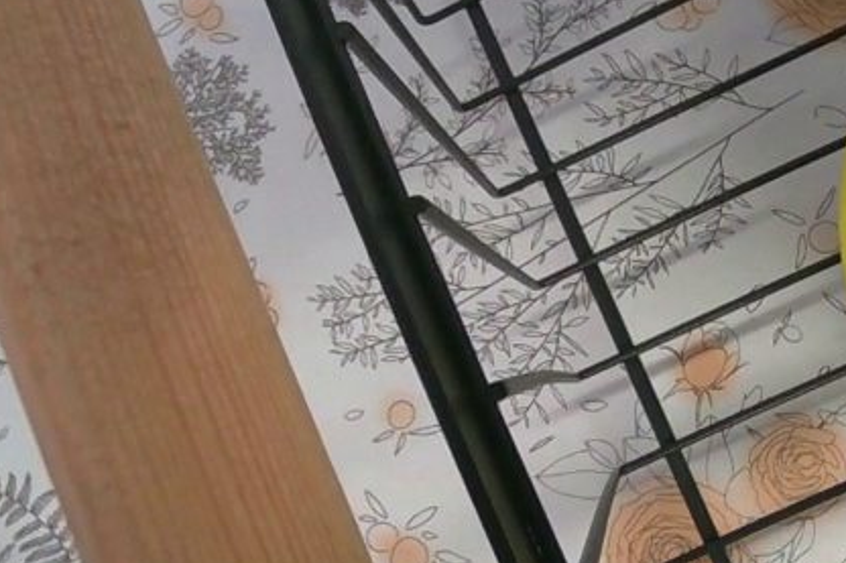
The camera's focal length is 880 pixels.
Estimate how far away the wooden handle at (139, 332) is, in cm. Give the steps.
Physical size: about 1.9 cm
Edge pixels: (16, 383), (255, 285)
Apparent size = sqrt((255 - 16)^2 + (383 - 285)^2) = 258 px
Depth = focal length * physical size / apparent size = 880 * 1.9 / 258 = 6.5 cm
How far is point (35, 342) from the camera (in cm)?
6.4
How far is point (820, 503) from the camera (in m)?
0.242
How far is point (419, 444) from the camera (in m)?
0.262
